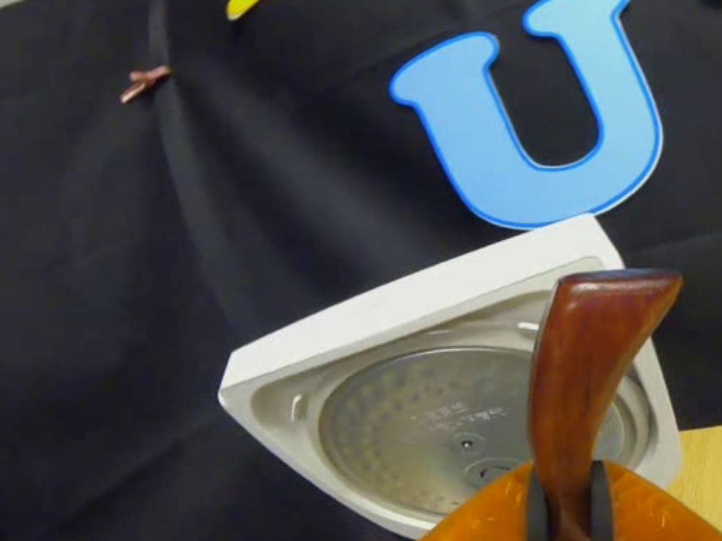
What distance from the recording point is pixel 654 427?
0.18 metres

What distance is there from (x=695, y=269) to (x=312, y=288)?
0.59 meters

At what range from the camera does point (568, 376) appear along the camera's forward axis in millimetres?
93

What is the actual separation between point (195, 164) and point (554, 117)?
2.147 ft

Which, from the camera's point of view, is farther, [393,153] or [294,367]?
[393,153]

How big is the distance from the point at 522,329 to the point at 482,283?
3.1 cm

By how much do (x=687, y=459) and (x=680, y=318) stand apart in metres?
0.22

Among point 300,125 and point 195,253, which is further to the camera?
point 195,253

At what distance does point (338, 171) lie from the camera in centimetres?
68.7

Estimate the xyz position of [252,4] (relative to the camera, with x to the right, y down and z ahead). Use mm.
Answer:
(-261, -510, 678)

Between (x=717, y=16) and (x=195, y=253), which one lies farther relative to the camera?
(x=195, y=253)

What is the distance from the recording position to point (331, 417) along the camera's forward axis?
0.803 ft

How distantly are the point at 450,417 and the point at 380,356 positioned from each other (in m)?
0.06

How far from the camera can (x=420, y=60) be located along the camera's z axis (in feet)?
1.84

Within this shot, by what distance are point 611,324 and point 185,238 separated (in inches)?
35.73

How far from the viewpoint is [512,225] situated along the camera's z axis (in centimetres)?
57.1

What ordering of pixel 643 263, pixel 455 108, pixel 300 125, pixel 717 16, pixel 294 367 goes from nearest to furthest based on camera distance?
pixel 294 367, pixel 717 16, pixel 643 263, pixel 455 108, pixel 300 125

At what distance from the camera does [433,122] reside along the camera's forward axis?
1.912 feet

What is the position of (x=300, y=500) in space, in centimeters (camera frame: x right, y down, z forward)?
(-18.9, 54.7, 87.8)

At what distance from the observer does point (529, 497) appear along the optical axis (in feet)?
0.34

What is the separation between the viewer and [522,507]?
101 millimetres

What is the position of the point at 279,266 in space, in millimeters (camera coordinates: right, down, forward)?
(-148, -7, 795)

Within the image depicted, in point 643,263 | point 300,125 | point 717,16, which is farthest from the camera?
point 300,125
